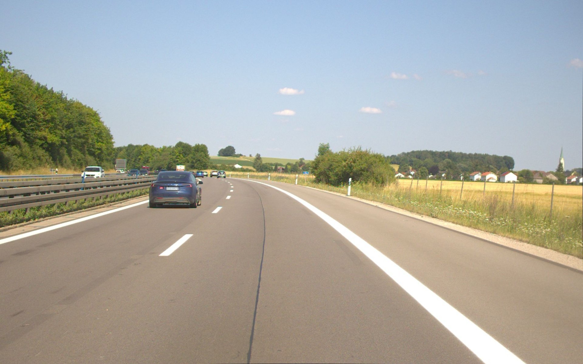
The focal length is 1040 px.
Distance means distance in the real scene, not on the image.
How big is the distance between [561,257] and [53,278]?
877 cm

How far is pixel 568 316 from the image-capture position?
35.3ft

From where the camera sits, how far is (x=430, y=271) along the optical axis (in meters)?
15.3

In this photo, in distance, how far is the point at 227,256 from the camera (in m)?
17.6

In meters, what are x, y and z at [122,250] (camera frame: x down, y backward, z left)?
(1.29, -18.86, 3.02)

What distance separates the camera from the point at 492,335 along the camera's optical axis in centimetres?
952

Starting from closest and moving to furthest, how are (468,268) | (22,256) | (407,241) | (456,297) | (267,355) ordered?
(267,355) < (456,297) < (468,268) < (22,256) < (407,241)

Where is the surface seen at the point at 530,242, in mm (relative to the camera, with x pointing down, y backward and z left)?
(1349, -22019, -5107)

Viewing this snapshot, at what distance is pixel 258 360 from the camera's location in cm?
809

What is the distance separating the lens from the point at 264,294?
12396 millimetres

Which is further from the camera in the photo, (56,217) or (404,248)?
(56,217)

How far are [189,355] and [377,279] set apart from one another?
19.9ft

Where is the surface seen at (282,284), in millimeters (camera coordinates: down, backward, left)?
(1379, -13552, 87)

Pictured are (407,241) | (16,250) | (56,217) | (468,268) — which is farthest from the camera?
(56,217)

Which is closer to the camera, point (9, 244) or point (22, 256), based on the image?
point (22, 256)

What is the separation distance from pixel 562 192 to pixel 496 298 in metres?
19.9

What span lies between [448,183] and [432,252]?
3161cm

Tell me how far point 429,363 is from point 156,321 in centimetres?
321

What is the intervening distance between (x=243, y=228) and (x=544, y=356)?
57.9 feet

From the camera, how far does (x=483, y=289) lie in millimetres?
13111

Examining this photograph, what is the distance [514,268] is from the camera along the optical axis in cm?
1575

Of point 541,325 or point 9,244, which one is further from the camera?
point 9,244

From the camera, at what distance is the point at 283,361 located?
8089 millimetres
